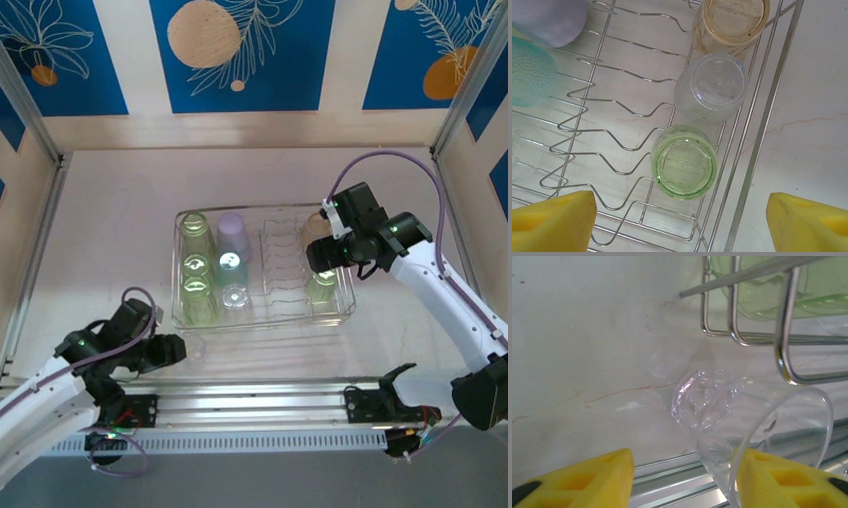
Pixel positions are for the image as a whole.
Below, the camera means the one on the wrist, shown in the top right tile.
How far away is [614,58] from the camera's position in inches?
11.33

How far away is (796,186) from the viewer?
279 millimetres

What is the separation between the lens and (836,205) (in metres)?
0.277

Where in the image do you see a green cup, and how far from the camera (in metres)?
(685,165), 0.181 metres

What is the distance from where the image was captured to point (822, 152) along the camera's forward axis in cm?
27.8

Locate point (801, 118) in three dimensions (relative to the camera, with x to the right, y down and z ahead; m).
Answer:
(0.156, -0.009, 0.279)

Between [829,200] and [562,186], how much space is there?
13.62 inches

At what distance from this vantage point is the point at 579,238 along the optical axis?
0.081m

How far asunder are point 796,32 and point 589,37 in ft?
0.896

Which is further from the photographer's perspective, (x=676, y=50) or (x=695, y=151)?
(x=676, y=50)

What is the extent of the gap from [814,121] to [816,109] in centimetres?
1.5

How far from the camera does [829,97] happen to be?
27.8 cm

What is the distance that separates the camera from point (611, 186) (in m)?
0.288

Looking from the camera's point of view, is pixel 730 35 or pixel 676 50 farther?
pixel 676 50

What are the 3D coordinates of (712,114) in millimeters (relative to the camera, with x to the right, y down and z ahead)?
(27, -10, 184)

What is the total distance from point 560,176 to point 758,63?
30.0 cm

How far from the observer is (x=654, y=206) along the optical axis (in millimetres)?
285

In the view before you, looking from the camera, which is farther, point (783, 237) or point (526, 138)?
point (526, 138)
